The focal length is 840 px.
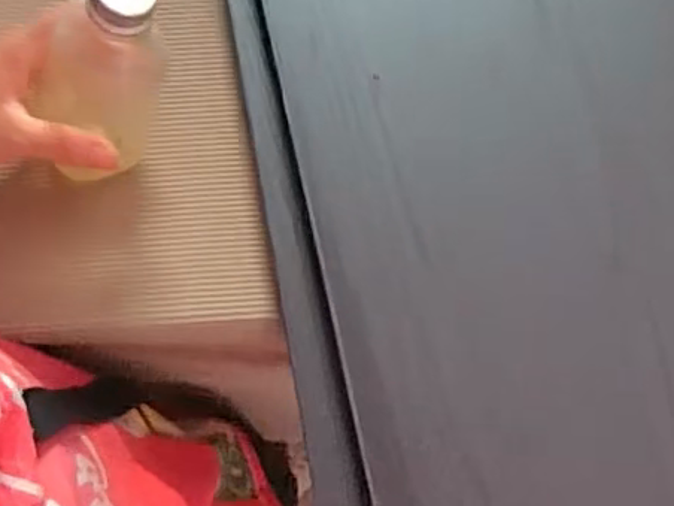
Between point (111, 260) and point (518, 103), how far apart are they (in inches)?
11.32

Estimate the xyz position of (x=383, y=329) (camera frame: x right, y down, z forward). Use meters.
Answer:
(0.028, 0.047, 0.517)

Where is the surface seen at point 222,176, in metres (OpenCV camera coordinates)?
(-0.074, -0.049, 0.544)

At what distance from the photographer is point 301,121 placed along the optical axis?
0.540m

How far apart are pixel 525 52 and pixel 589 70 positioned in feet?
0.146

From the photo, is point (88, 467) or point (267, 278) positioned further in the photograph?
point (267, 278)

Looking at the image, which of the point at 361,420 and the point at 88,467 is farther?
the point at 361,420

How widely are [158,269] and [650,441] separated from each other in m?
0.315

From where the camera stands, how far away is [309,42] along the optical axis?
1.830 ft

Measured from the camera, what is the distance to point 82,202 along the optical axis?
0.522m

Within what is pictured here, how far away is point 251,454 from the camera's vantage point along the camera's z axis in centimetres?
81.5

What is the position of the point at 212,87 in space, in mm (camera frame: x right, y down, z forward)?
(-82, -108, 555)

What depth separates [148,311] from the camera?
517 millimetres

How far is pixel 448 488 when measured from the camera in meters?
0.494

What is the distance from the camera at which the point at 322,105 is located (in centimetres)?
54.4

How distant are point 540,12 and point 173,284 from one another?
1.023 feet

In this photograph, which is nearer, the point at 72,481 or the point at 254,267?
the point at 72,481

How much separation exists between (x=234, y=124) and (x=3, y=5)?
0.177 metres

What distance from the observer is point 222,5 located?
0.577 m

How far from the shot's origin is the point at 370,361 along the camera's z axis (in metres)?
0.509

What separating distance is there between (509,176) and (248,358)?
0.220m
